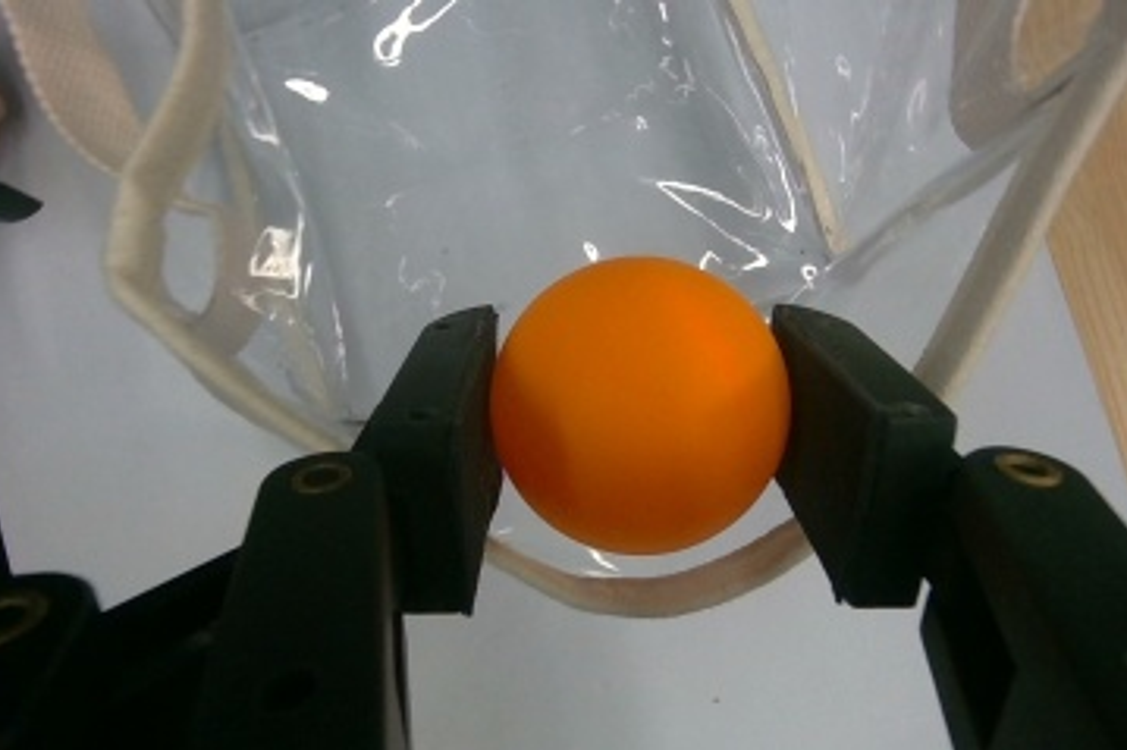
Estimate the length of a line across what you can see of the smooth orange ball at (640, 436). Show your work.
True size ≈ 4.2 cm
Edge pixels: (640, 258), (640, 553)
Size in pixels = 553 − 258 = 295 px
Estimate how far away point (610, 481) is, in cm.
8.9
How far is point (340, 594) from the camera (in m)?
0.057
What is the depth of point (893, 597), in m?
0.083
